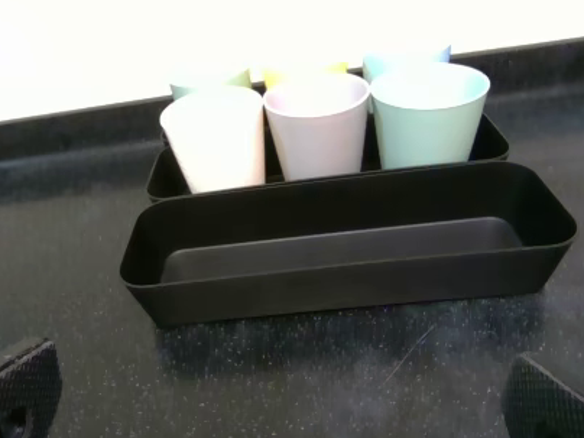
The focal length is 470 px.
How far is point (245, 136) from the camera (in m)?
0.34
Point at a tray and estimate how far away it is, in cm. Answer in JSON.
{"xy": [445, 232], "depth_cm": 32.7}
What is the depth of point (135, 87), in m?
0.52
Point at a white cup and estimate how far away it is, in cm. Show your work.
Pixel: (211, 120)
Endpoints: (171, 144), (262, 131)
Size in pixels = √((262 - 171)² + (144 - 131)²) = 92 px
Actual size ≈ 6.9 cm
Distance = focal length × actual size / size in pixels = 470 × 6.9 / 92 = 35.2 cm
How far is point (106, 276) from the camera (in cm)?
34.7
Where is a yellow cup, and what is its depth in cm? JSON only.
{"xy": [278, 73], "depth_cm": 39.7}
